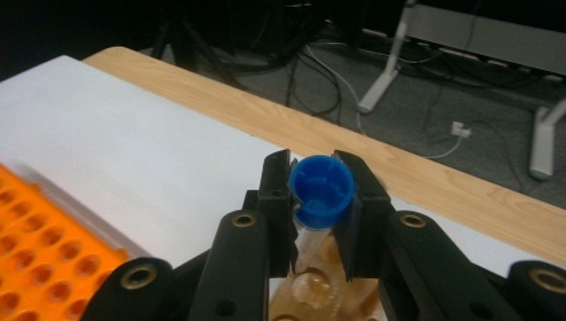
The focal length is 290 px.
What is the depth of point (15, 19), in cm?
84.7
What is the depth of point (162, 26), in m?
1.414
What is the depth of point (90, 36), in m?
1.093
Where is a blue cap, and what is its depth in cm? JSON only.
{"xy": [322, 189], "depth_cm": 9.5}
